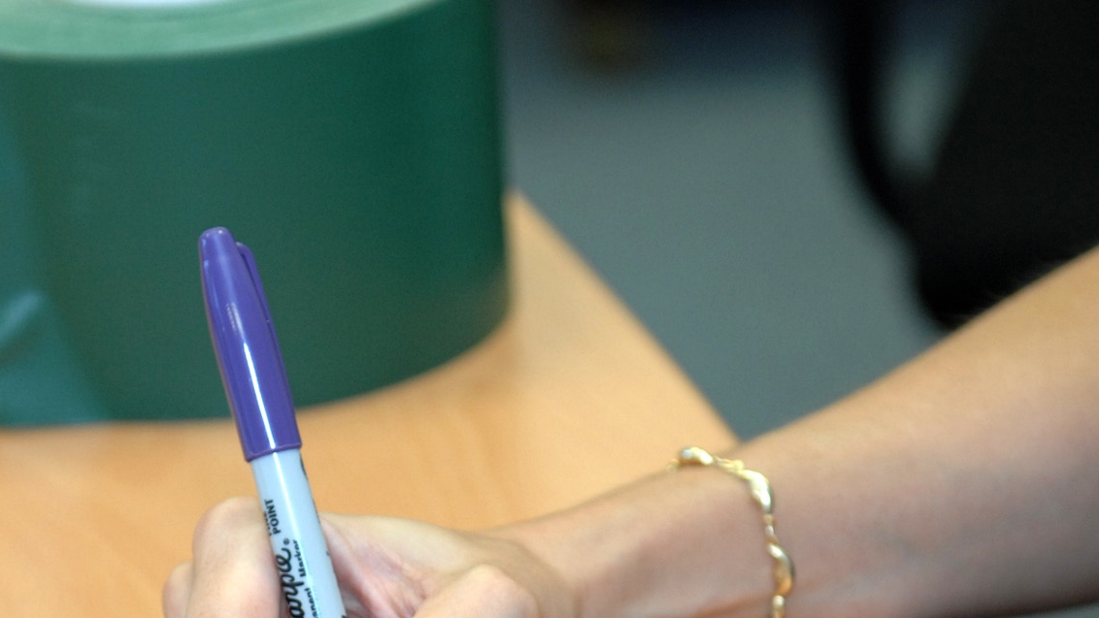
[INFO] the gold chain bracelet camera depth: 23.6 inches
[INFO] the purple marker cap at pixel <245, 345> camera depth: 21.3 inches
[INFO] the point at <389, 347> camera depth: 27.9 inches
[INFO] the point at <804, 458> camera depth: 24.4 inches
